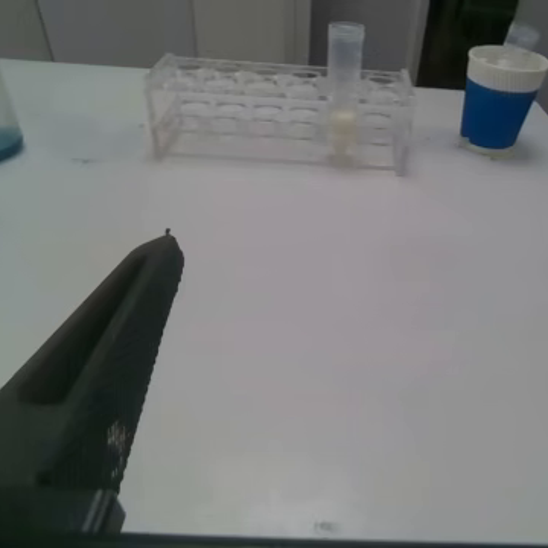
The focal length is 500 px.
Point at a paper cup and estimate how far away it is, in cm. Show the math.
Position in the image: (506, 69)
Endpoints: (499, 153), (511, 47)
Apparent size = sqrt((511 - 499)**2 + (153 - 47)**2) = 107 px
Physical size ~ 10.3 cm
Depth = focal length * physical size / apparent size = 500 * 10.3 / 107 = 48.1 cm
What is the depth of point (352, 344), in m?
0.303
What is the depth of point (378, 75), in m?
0.497
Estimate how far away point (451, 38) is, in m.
2.569
